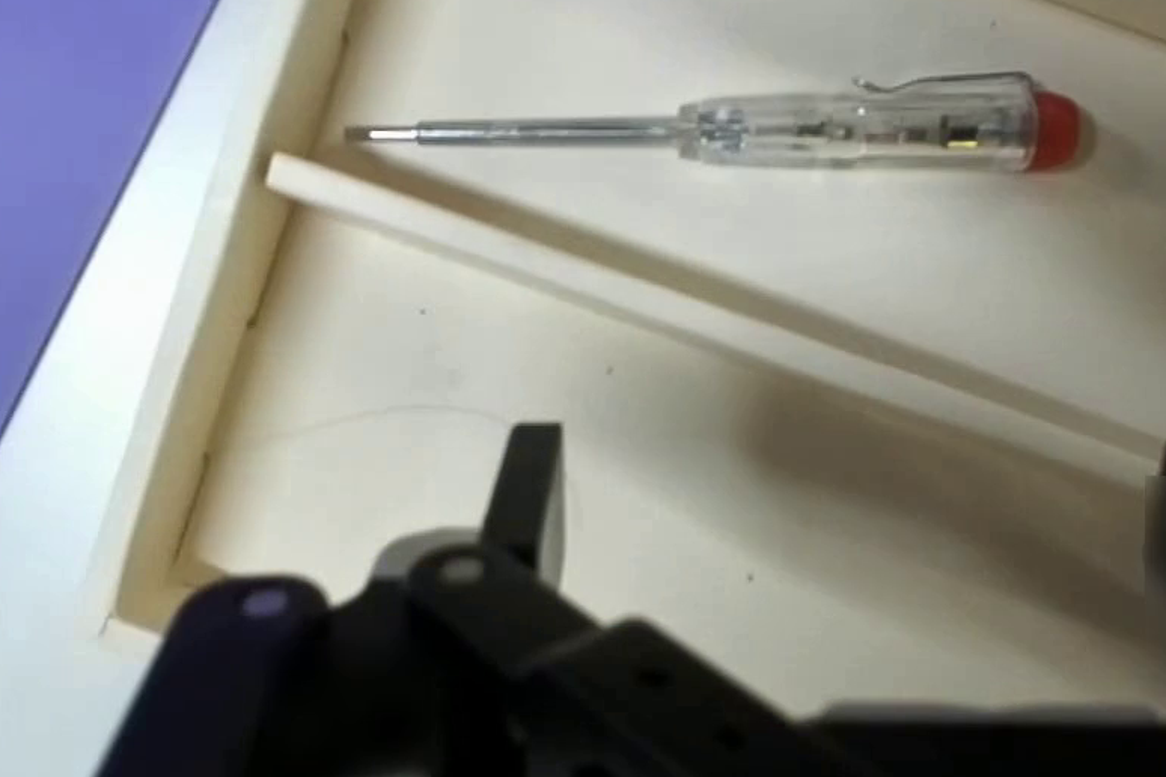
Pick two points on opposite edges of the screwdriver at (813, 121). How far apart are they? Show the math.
Physical span ≈ 13.0 cm
Endpoints: (418, 121), (1082, 121)
Span in the image = 1082 - 418 = 664 px
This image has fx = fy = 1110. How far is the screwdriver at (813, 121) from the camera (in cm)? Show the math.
Distance from the camera = focal length * physical span / span in the image = 1110 * 13.0 / 664 = 21.7 cm
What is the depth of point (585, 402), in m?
0.225
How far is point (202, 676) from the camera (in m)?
0.097
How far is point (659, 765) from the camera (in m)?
0.082
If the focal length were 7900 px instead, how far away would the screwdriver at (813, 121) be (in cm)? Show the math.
Distance from the camera = focal length * physical span / span in the image = 7900 * 13.0 / 664 = 154.7 cm
